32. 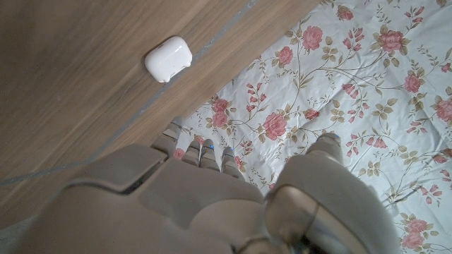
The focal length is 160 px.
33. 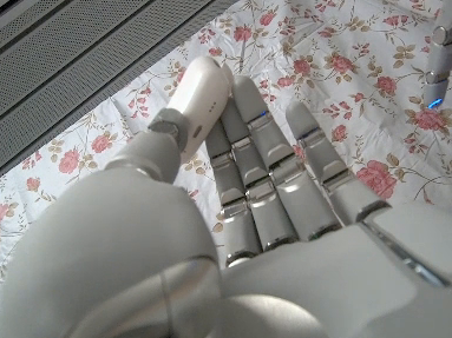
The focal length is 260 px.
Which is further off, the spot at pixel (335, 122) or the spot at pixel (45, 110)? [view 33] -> the spot at pixel (45, 110)
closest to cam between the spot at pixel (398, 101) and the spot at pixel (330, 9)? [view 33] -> the spot at pixel (398, 101)
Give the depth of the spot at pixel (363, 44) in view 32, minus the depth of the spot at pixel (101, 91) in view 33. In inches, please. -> -41.4 inches
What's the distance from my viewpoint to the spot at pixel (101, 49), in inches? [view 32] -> 6.1 inches
